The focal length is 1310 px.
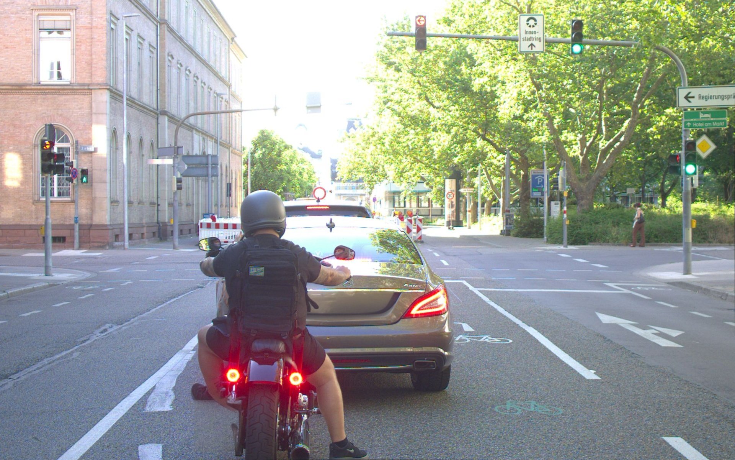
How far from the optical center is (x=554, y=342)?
49.2 feet

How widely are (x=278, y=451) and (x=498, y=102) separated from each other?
210 ft

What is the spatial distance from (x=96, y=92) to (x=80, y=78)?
39.5 inches

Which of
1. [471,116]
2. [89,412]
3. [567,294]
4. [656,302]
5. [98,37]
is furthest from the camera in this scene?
[471,116]

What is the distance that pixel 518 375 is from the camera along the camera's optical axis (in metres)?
12.0

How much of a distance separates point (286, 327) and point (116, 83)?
42365 millimetres

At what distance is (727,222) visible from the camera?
2042 inches

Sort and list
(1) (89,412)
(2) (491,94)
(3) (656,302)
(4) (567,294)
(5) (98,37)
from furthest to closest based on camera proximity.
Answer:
(2) (491,94) > (5) (98,37) > (4) (567,294) > (3) (656,302) > (1) (89,412)

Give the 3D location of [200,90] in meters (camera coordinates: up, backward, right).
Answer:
(7.10, -69.73, -8.78)

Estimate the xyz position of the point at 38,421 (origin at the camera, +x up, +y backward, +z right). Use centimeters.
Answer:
(-141, -951, -236)

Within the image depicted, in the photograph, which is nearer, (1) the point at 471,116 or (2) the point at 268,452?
(2) the point at 268,452

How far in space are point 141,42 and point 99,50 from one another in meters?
5.64

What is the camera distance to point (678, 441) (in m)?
8.77

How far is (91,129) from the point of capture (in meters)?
48.4

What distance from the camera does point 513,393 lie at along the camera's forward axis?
10855 millimetres

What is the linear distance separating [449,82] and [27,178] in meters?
32.6

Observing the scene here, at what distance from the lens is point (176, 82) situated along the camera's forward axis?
199 ft

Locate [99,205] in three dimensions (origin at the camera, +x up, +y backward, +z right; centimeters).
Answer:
(73, -4841, -979)

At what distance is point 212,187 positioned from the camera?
73836mm

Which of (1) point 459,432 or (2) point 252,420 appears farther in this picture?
(1) point 459,432

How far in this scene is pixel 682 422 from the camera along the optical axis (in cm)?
955

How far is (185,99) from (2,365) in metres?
51.4

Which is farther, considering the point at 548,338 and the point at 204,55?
the point at 204,55
